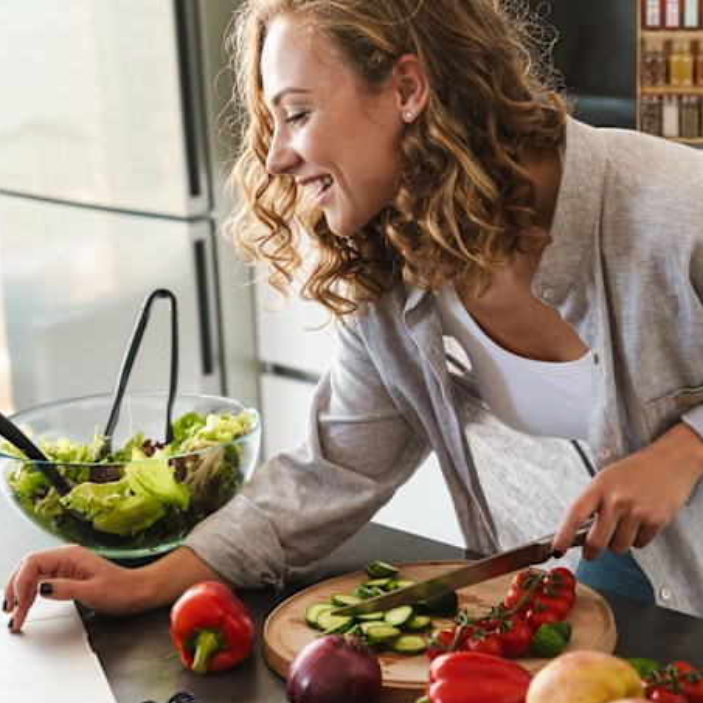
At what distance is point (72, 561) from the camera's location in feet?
4.81

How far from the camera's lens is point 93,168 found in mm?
3679

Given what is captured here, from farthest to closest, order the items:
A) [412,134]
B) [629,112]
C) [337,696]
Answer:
[629,112] > [412,134] > [337,696]

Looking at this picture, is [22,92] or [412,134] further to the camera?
[22,92]

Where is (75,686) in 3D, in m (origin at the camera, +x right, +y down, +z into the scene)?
(-0.24, 0.29, 1.31)

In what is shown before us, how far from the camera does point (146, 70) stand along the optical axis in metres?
3.48

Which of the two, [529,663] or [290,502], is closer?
[529,663]

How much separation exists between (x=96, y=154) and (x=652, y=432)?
233 centimetres

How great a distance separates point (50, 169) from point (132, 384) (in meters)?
0.57

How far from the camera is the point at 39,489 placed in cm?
157

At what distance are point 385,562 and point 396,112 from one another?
47 cm

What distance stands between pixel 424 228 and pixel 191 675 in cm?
53

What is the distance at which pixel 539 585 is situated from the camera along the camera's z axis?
4.39 feet

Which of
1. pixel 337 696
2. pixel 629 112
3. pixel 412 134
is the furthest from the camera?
pixel 629 112

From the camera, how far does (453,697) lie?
43.2 inches

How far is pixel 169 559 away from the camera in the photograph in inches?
58.9

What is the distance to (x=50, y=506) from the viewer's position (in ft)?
5.10

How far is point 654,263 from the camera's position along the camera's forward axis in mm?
1555

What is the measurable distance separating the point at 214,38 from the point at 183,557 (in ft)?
7.04

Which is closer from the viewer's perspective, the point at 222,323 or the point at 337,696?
the point at 337,696

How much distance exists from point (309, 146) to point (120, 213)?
7.24ft

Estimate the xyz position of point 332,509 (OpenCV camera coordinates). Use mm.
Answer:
(-20, 168, 1589)

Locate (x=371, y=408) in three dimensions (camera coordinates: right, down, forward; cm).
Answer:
(2, 6, 169)
